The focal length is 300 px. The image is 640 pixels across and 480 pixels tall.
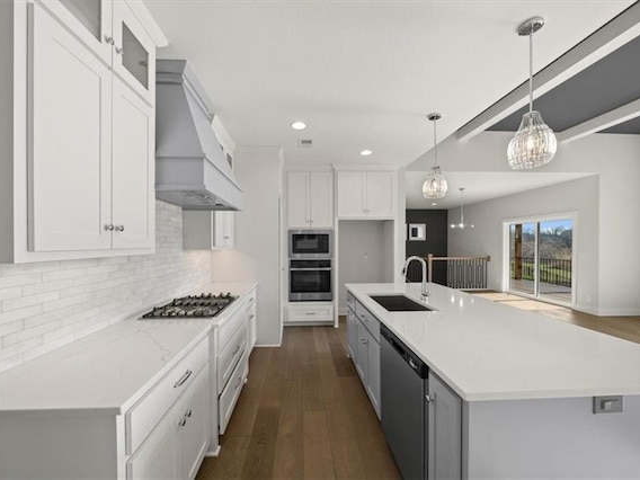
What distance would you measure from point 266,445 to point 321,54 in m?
2.63

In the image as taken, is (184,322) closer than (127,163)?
No

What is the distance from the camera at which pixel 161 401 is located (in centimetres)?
121

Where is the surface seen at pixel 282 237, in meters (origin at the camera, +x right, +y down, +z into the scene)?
(-0.54, -0.04, 4.34)

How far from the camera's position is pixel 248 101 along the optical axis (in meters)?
2.61

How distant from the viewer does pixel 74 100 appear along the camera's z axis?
1.04 metres

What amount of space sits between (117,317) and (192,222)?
1221 millimetres

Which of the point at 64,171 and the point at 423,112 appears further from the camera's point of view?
the point at 423,112

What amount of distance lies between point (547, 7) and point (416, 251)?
9160 mm

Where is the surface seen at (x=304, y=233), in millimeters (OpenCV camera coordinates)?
(-251, -101, 4910)

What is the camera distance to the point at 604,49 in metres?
2.21

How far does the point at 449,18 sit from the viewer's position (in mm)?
1654

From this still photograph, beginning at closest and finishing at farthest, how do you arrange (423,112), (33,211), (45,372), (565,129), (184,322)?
(33,211) < (45,372) < (184,322) < (423,112) < (565,129)

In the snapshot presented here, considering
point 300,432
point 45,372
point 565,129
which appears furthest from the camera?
point 565,129

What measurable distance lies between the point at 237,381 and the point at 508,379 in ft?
6.84

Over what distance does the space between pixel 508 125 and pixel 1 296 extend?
605 centimetres

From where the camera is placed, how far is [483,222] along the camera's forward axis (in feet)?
28.8

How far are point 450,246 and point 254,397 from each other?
360 inches

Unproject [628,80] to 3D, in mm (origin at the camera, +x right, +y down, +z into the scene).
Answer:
(3387, -1755, 3417)

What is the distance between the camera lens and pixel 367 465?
1887 millimetres

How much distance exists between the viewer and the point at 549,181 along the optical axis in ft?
20.2

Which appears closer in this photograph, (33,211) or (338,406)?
(33,211)

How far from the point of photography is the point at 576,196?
5.98m
